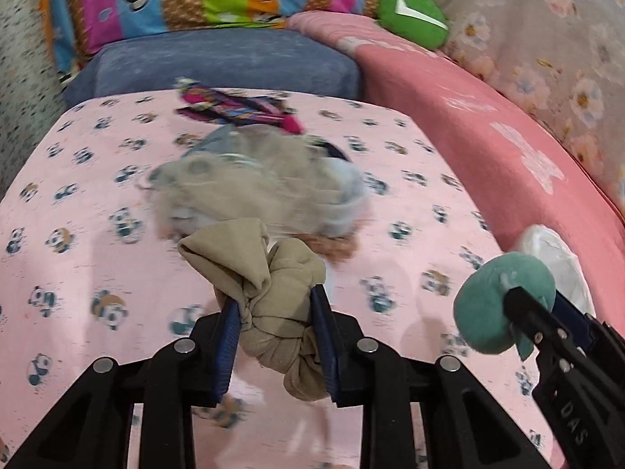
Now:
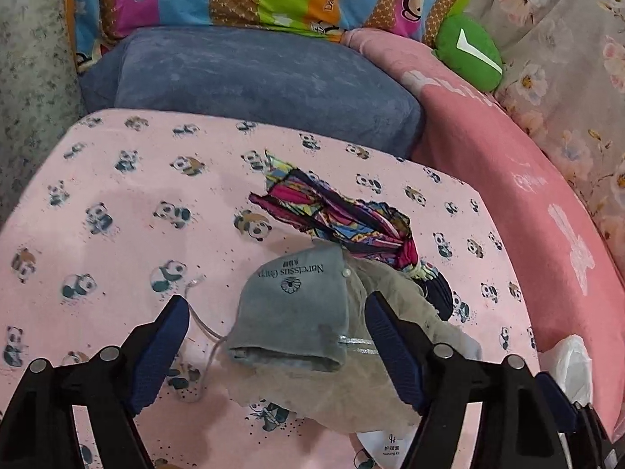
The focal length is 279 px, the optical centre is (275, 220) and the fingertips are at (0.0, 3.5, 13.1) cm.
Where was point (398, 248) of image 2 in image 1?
[279, 121]
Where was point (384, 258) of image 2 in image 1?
[266, 127]
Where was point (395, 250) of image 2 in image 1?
[276, 123]
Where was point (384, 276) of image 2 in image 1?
[266, 136]
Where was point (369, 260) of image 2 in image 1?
[253, 129]
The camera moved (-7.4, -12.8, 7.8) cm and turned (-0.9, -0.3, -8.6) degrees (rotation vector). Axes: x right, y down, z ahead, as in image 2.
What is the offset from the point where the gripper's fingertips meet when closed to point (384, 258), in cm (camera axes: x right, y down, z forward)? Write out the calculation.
Match in image 1: (266, 127)
Lens distortion: small
Corrected for the turn = (266, 127) rotated by (0.9, 0.3, 8.6) degrees = (282, 122)
Disparity in y = 122 - 258 = -136 px
Pixels from centre = 122 - 220 = -98 px
Depth = (focal length * move down - pixels from centre * move ahead) / disparity = (279 * (-12.8) - (-98) * 7.8) / (-136) = (-3571.2 - (-764.4)) / (-136) = -2806.8 / (-136) = 20.6 cm
Right of the camera ~ 8.6 cm
Down from the camera ~ 3.0 cm
From the fingertips = (right, down, depth) - fingertips = (8.6, 3.0, 20.6) - (0.0, 3.5, 13.1) = (8.6, -0.5, 7.5) cm
Would the fingertips close on that exact spot? no
